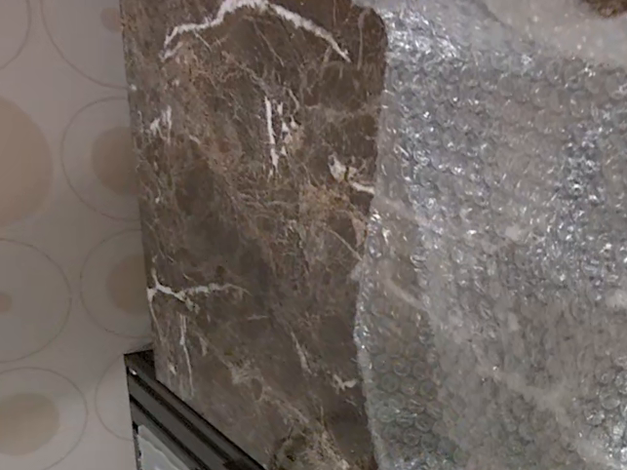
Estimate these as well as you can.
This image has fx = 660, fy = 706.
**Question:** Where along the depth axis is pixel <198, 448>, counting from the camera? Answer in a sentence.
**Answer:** In this image, the depth of pixel <198, 448> is roughly 63.1 cm.

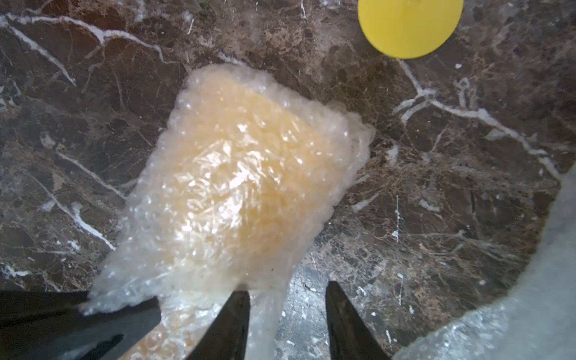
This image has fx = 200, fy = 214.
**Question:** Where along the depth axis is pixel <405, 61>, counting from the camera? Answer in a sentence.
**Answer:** In this image, the depth of pixel <405, 61> is roughly 15.5 cm.

